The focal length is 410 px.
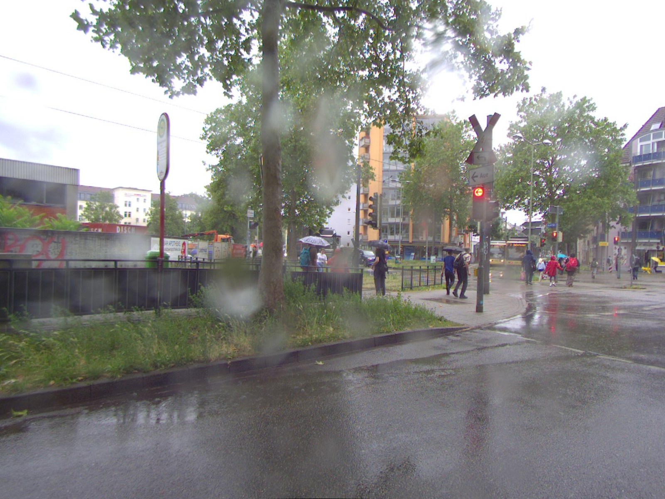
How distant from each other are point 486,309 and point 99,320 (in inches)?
345

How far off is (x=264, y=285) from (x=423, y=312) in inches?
148

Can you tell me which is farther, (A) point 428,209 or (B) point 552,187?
(A) point 428,209

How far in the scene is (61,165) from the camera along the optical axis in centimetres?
2009

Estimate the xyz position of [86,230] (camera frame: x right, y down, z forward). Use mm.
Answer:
(-10017, -735, 16435)

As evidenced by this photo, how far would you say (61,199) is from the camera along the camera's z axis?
65.9ft

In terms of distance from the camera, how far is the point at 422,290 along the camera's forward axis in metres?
15.4

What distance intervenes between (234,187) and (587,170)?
96.9 feet

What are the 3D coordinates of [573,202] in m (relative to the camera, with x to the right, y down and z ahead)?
(19.60, -3.65, 33.82)

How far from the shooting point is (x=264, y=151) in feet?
23.3

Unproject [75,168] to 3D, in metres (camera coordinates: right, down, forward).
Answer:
(-13.08, -3.95, 20.58)

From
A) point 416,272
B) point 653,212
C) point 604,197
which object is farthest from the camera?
point 653,212

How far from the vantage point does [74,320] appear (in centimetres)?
542

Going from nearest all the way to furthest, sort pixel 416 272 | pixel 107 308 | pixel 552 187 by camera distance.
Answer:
1. pixel 107 308
2. pixel 416 272
3. pixel 552 187

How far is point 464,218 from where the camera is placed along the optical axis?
35.7 feet

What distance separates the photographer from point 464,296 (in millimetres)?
13702

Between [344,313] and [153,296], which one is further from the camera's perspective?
[344,313]

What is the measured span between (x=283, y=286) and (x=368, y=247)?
6100mm

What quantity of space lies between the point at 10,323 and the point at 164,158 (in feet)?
11.2

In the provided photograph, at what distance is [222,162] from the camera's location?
26.6 meters

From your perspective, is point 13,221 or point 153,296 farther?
point 13,221

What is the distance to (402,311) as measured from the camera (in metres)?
8.87

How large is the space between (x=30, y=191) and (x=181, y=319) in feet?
71.0
